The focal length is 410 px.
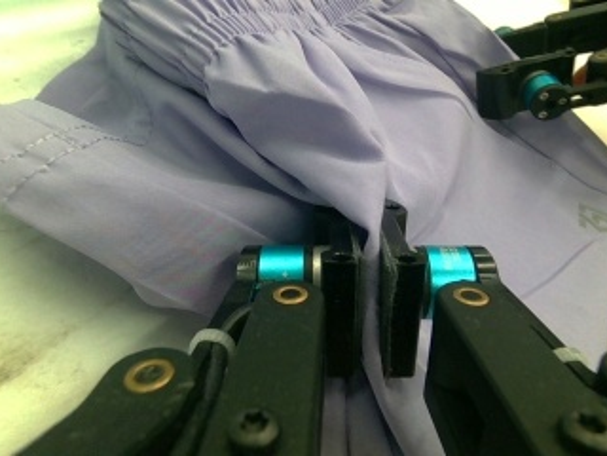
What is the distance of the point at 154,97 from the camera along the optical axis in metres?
0.10

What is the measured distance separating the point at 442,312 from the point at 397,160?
68 millimetres

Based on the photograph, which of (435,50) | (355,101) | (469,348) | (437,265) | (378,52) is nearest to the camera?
(469,348)

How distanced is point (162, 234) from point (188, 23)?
0.05 m

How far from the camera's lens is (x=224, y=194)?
3.67 inches

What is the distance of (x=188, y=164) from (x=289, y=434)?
0.07 metres

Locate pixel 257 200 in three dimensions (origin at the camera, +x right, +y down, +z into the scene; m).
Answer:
(-0.011, -0.006, 0.095)

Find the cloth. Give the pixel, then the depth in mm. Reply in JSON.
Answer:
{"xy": [298, 143], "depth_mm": 97}

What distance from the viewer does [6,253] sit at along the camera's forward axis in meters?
0.10

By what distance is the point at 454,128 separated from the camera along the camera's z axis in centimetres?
16.2

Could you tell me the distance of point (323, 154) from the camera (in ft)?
0.31

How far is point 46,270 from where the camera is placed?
0.10m

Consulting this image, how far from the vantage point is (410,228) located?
0.12 m

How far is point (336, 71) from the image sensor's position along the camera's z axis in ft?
0.37

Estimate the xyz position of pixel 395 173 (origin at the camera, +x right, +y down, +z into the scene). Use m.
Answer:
(0.027, -0.016, 0.120)

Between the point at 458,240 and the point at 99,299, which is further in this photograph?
the point at 458,240

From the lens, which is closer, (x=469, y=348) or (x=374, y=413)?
(x=469, y=348)

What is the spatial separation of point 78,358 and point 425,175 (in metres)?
0.11
